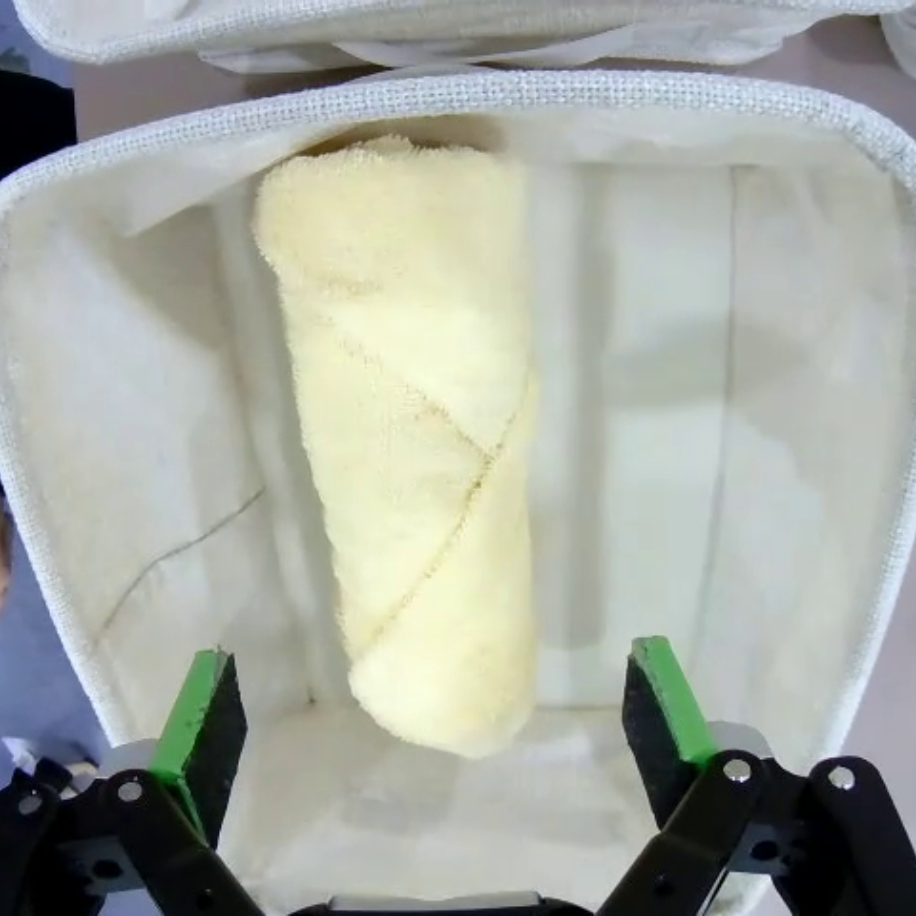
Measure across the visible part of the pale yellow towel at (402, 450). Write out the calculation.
True size ~ 7.0 cm
Opposite edges: (308, 456), (529, 442)
Apparent size = sqrt((529 - 308)**2 + (456 - 442)**2) = 221 px
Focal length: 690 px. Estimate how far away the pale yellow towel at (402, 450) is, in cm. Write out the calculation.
Depth = focal length * true size / apparent size = 690 * 7.0 / 221 = 21.9 cm
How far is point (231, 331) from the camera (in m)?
0.259
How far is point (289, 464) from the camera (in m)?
0.290
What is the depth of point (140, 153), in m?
0.118
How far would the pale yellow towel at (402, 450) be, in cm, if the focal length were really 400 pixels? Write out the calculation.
Depth = focal length * true size / apparent size = 400 * 7.0 / 221 = 12.7 cm
